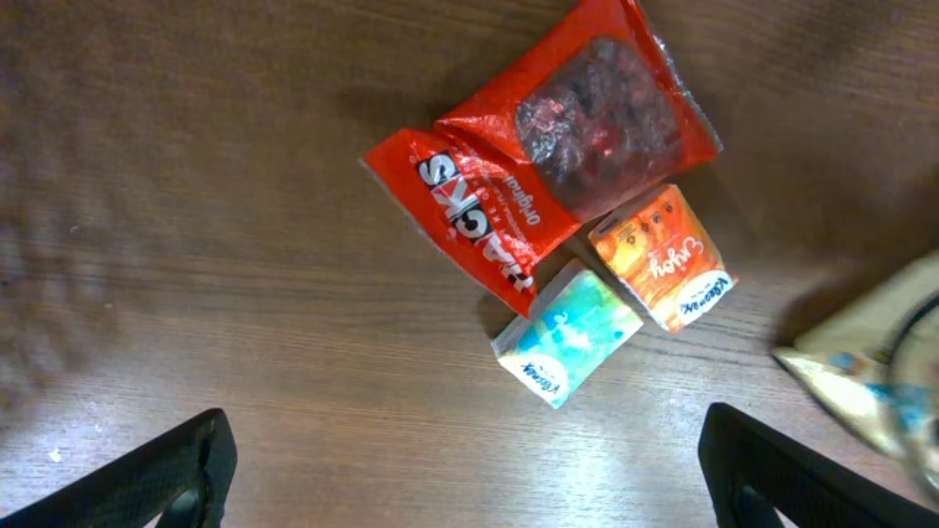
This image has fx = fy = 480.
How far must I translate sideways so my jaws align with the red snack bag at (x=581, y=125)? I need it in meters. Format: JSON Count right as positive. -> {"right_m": 0.055}
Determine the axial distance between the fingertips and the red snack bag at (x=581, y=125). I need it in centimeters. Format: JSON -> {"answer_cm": 16.8}
